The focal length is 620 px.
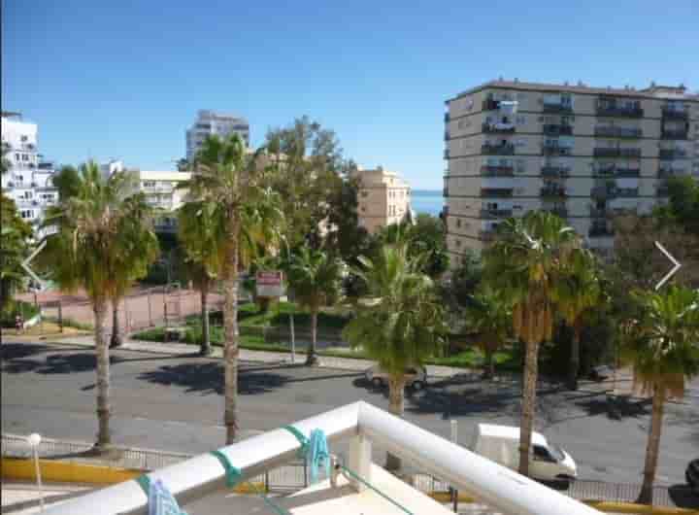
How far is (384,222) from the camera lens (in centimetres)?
6706

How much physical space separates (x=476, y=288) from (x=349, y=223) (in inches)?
668

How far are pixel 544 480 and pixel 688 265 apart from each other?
15317mm

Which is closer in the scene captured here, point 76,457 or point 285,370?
point 76,457

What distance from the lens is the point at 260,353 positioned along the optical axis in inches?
1139

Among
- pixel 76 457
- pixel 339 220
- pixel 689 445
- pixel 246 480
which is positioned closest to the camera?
pixel 246 480

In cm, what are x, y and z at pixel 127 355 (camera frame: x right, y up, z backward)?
(-987, -434, -2750)

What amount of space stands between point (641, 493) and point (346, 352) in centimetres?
1645

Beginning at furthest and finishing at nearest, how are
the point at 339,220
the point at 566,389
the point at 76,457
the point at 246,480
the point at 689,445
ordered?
1. the point at 339,220
2. the point at 566,389
3. the point at 689,445
4. the point at 76,457
5. the point at 246,480

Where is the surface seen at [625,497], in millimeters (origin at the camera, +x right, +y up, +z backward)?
(6480, -5637, -14508)

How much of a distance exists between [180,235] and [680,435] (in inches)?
673

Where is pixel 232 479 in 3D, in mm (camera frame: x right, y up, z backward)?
(-541, -1025, -2857)

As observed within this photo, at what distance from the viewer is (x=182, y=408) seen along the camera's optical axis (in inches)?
810

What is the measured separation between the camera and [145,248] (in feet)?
53.4

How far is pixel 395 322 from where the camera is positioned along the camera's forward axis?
47.2 feet

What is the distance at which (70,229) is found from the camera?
50.5 ft

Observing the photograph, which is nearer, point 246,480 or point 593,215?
point 246,480

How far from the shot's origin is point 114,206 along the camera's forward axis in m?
16.0

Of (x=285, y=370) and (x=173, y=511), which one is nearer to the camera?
(x=173, y=511)

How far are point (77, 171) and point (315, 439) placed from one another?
47.9ft

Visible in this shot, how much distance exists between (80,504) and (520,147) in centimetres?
4469

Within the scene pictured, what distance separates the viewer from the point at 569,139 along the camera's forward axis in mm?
44531

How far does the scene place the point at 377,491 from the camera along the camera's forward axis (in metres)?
3.26
